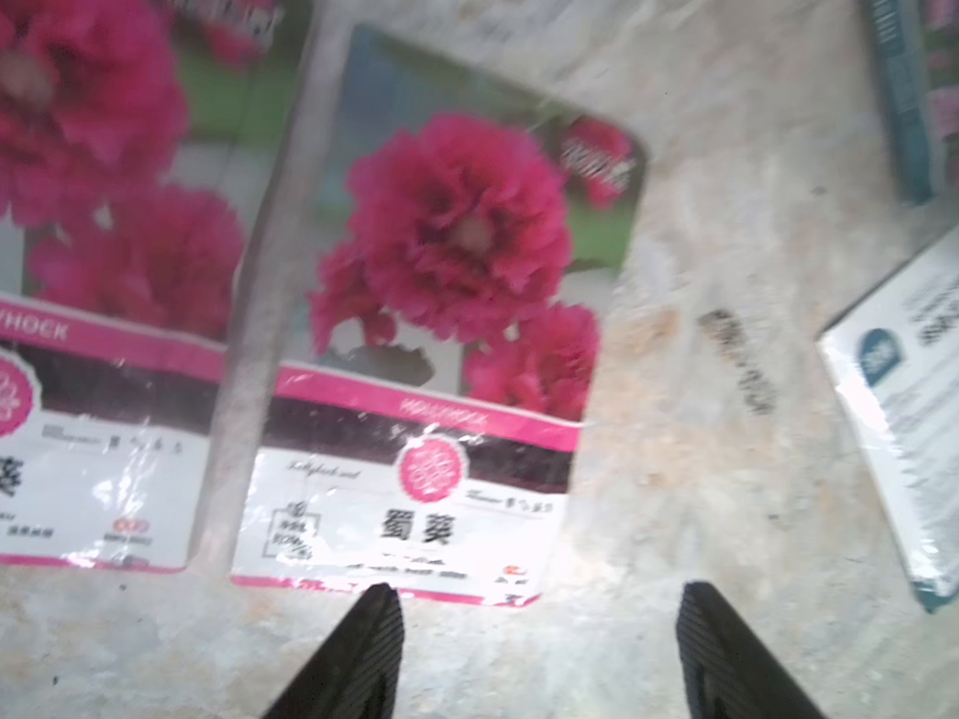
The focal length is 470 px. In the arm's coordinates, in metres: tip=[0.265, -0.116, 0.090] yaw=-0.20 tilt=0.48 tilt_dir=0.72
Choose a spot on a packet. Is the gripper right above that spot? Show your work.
Packet: at (92, 55)
Spot straight below the gripper: (472, 461)
Offset right in the image: about -0.103 m
Offset up in the image: about 0.120 m
Image right, in the arm's axes = (cos(yaw), sin(yaw)) = (cos(-0.20), sin(-0.20)) = (0.980, -0.199)
Image up, in the arm's axes = (-sin(yaw), cos(yaw)) = (0.199, 0.980)
Move = offset right * image right + offset up * image up = -0.103 * (0.980, -0.199) + 0.120 * (0.199, 0.980) = (-0.077, 0.138) m
Goal = tip + move = (0.265, -0.116) + (-0.077, 0.138) = (0.188, 0.022) m
Length of the move = sqrt((-0.077)^2 + 0.138^2) = 0.158 m
Lined up (within 0.02 m)? 0.158 >= 0.02, so no
